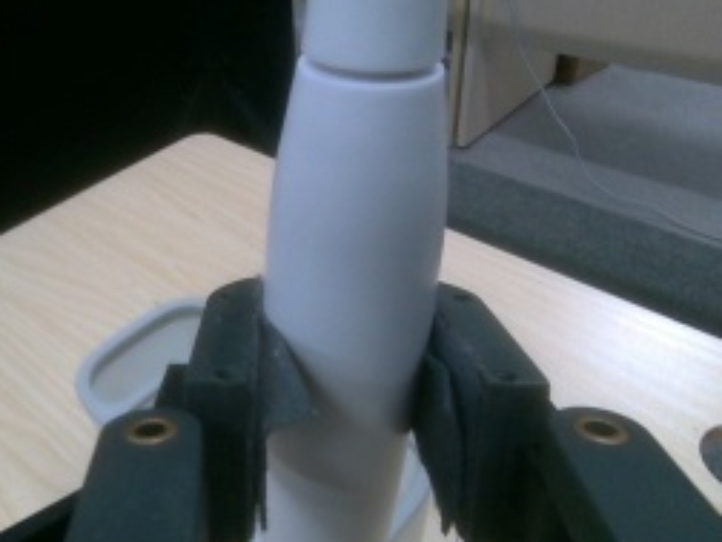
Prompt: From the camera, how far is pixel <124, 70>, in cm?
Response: 118.1cm.

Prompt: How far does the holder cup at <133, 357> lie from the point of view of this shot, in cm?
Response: That's 27.2cm.

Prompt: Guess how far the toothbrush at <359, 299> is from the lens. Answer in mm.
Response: Roughly 83mm.

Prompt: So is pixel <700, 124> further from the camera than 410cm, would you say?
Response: No.

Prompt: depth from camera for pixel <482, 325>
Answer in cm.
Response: Approximately 9.2cm.

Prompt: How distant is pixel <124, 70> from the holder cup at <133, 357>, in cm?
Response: About 107.0cm apart.

